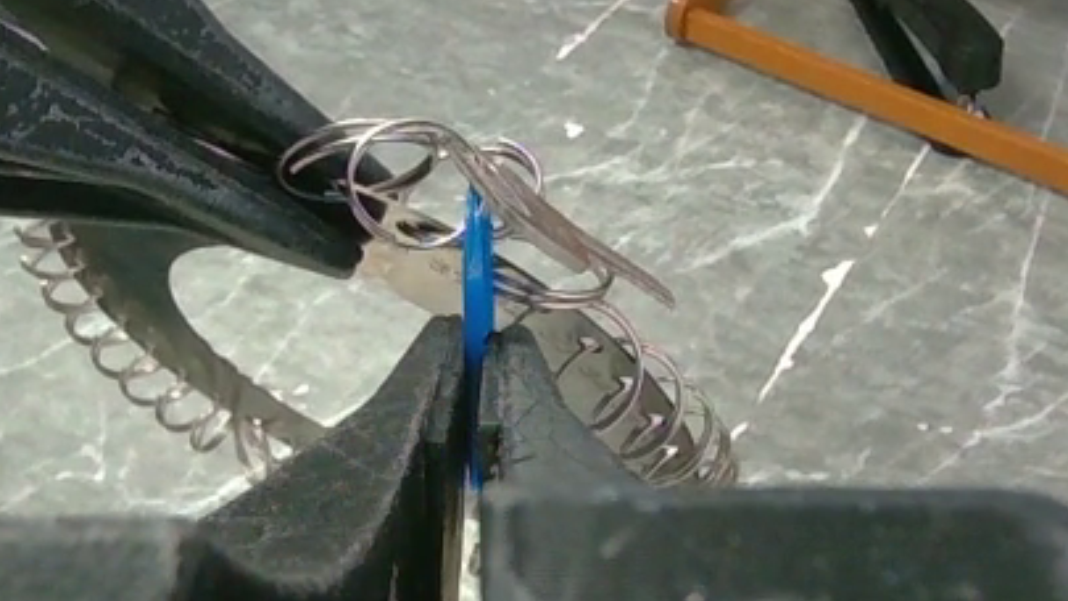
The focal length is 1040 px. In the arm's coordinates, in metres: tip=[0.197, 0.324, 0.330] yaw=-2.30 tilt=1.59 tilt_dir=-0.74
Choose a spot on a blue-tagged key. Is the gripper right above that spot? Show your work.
Blue-tagged key: at (478, 228)
Where the gripper would land: (501, 336)
Error right in the image ~ -0.001 m
Error up in the image ~ 0.002 m
Image right, in the arm's axes = (cos(yaw), sin(yaw)) = (cos(-2.30), sin(-2.30)) = (-0.666, -0.746)
Image up, in the arm's axes = (-sin(yaw), cos(yaw)) = (0.746, -0.666)
Move = error right * image right + error up * image up = -0.001 * (-0.666, -0.746) + 0.002 * (0.746, -0.666) = (0.002, -0.001) m
Target = tip + move = (0.197, 0.324) + (0.002, -0.001) = (0.199, 0.323) m
Distance to move = sqrt(0.002**2 + (-0.001)**2) = 0.002 m
Lined up (within 0.02 m)? 0.002 < 0.02, so yes
